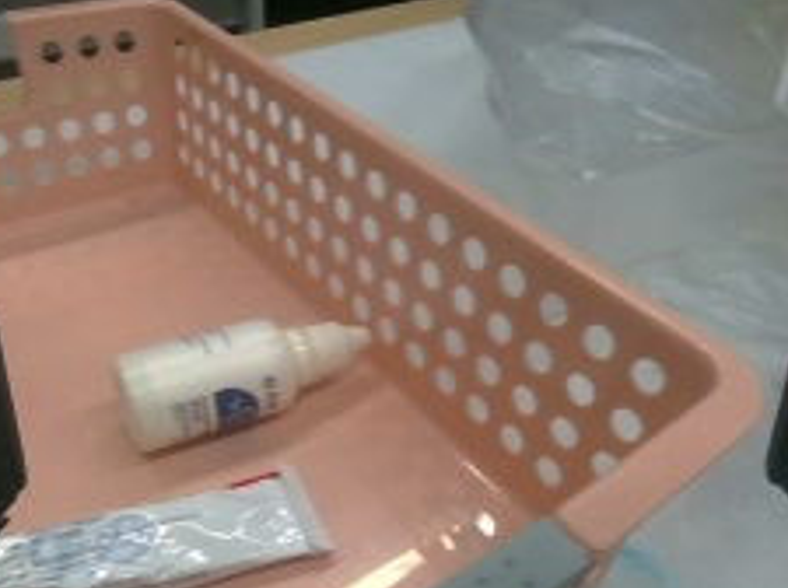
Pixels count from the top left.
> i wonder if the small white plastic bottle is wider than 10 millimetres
yep
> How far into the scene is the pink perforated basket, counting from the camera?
Somewhere near 349 millimetres.
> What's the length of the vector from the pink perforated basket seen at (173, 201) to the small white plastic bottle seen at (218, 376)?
Roughly 153 millimetres in a straight line.
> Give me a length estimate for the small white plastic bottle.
It's 83 millimetres long.
